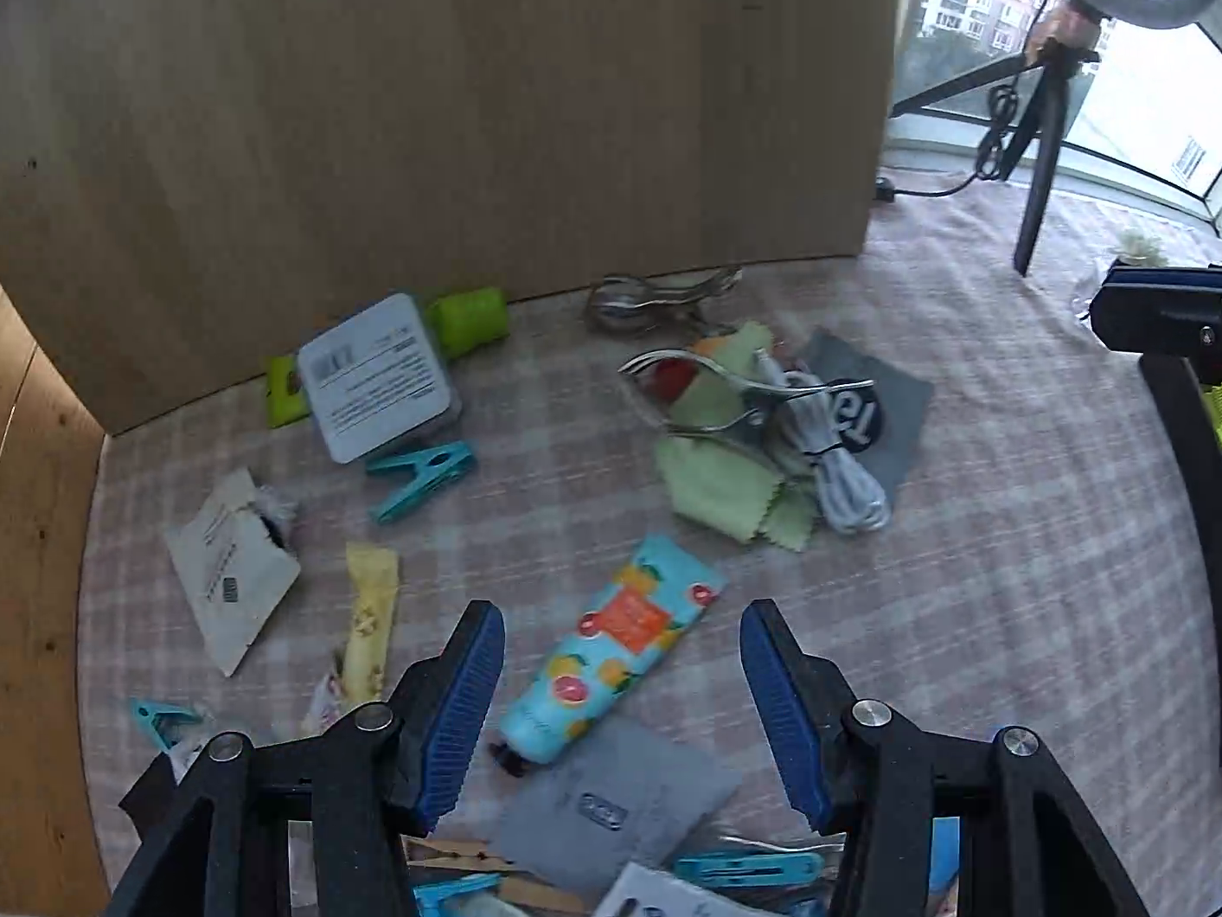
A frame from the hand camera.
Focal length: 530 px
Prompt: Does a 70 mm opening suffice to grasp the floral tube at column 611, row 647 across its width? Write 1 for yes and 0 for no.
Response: 1

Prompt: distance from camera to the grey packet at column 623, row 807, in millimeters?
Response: approx. 168 mm

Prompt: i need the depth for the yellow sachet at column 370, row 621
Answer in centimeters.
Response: approx. 20 cm

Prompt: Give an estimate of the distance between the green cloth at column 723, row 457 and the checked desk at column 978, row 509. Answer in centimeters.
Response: approx. 14 cm

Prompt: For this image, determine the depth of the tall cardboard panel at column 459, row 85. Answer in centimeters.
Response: approx. 18 cm

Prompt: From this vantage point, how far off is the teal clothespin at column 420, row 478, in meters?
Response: approx. 0.22 m

